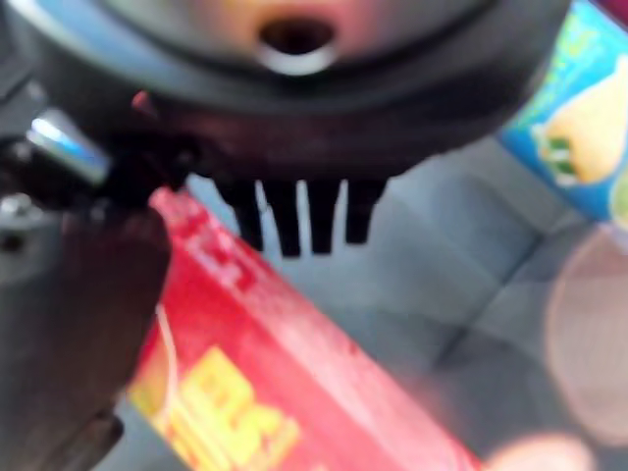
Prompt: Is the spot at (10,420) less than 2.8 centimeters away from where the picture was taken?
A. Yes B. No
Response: B

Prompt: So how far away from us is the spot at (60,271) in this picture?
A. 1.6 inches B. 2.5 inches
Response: B

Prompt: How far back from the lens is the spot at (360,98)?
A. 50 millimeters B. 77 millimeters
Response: A

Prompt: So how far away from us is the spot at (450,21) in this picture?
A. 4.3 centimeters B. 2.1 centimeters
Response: A

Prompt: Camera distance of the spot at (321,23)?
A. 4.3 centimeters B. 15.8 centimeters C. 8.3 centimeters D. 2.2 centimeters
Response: A

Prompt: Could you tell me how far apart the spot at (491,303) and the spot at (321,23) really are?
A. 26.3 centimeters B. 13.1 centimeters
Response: A

